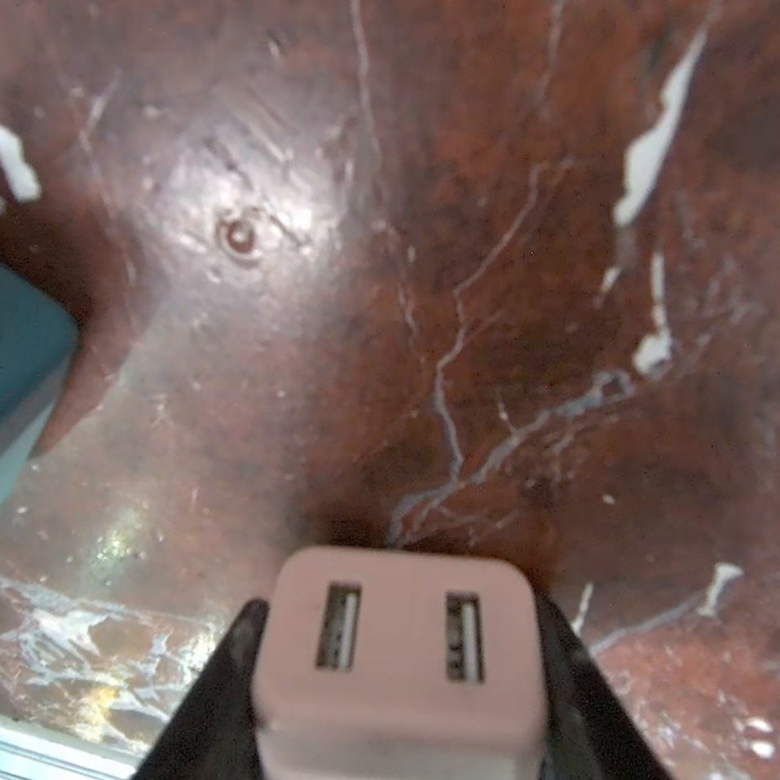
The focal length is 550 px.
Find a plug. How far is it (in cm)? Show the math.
Position in the image: (397, 673)
Edges: (254, 670), (542, 670)
Apparent span = 542 − 254 = 288 px
True span ≈ 3.9 cm
Depth = focal length × true span ÷ apparent span = 550 × 3.9 ÷ 288 = 7.4 cm
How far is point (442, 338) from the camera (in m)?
0.070
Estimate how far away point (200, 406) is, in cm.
8.5
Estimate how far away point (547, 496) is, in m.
0.082
